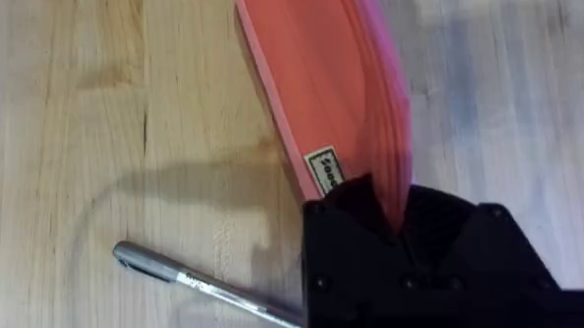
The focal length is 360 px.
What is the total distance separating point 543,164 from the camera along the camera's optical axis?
278 mm

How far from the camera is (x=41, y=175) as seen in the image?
0.804 feet

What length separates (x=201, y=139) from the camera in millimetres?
258

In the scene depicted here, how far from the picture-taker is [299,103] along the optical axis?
0.712ft

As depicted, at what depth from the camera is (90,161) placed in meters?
0.249

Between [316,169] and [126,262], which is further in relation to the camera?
[126,262]

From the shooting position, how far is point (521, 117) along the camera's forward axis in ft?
0.926

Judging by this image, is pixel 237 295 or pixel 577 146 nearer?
pixel 237 295

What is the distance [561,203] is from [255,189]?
0.774ft

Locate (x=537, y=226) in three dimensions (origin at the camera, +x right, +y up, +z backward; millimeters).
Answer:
(187, -47, -270)

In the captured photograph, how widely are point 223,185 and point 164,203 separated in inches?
1.62

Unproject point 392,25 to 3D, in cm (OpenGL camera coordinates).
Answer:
(8.0, 11.0, -28.4)

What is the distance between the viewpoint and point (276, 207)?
0.255 meters

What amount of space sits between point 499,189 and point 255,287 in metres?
0.197

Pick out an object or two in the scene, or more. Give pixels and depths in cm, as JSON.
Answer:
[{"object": "bag", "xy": [328, 93], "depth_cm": 20.6}]

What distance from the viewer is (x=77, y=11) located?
26.4cm

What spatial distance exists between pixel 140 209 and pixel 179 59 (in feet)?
0.365

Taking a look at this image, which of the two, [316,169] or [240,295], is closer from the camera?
[316,169]
